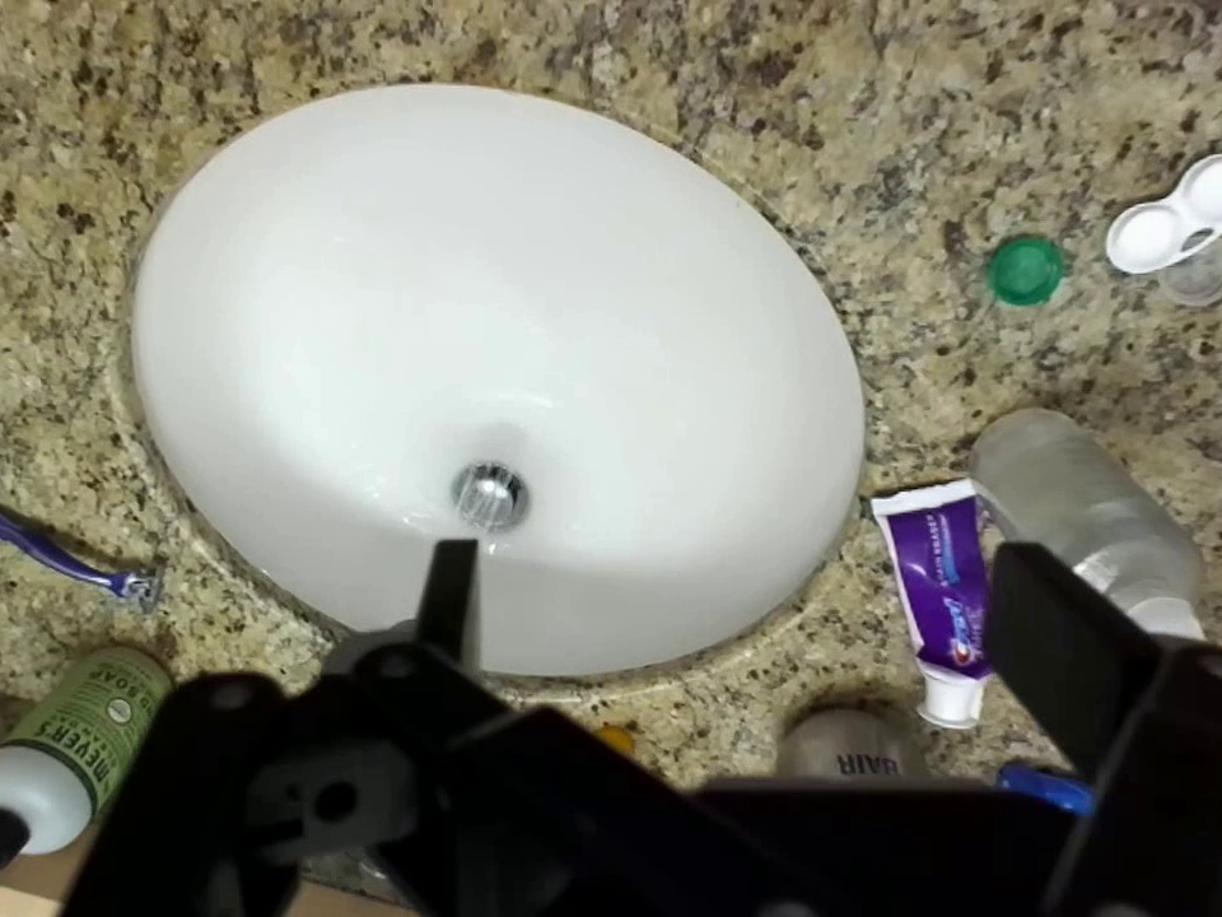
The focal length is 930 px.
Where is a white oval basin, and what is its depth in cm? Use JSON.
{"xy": [455, 284], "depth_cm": 48.8}
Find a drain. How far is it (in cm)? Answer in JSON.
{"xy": [489, 488], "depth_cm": 53.7}
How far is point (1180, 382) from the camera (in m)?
0.45
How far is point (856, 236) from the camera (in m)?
0.45
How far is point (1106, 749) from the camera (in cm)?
12.7
